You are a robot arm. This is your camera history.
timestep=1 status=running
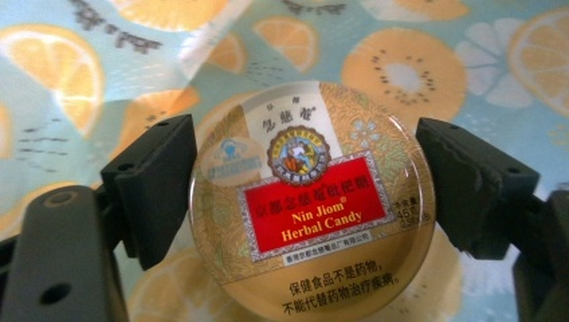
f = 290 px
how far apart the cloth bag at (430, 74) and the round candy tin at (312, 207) 8.3 centimetres
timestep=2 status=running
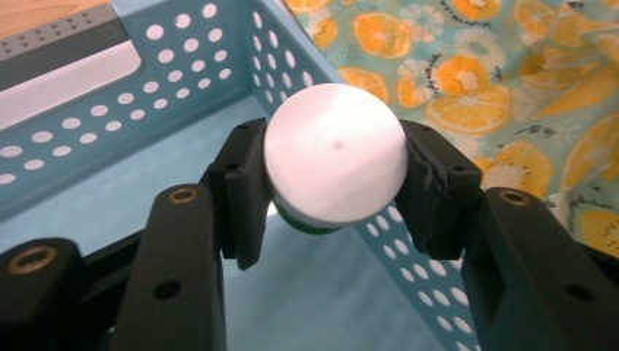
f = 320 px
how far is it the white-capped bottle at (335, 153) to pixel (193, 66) 14.3 centimetres
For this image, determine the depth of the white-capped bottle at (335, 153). 8.0 centimetres
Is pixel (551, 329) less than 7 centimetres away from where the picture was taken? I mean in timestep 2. Yes
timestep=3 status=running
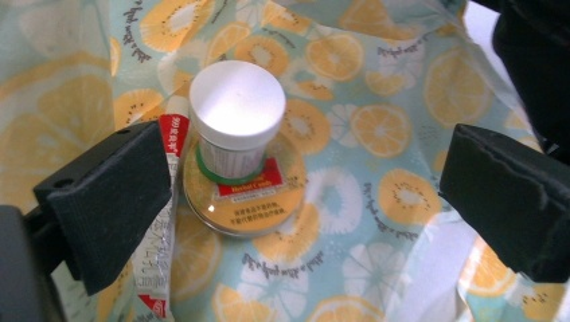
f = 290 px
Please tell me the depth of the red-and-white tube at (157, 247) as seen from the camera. 15.3 centimetres
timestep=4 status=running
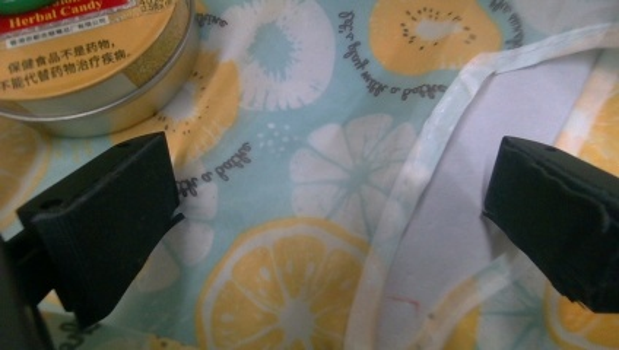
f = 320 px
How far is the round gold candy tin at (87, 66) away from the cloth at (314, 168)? 6.5 centimetres
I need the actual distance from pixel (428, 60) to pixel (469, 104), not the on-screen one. 2.1 centimetres
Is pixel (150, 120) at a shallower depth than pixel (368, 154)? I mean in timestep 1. No
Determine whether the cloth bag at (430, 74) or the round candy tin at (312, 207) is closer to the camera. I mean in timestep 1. The round candy tin
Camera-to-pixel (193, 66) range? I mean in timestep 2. 18.7 centimetres
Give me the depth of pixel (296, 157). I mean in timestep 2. 8.1 centimetres
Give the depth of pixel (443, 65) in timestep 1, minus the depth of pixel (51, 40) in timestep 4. 3.9 centimetres
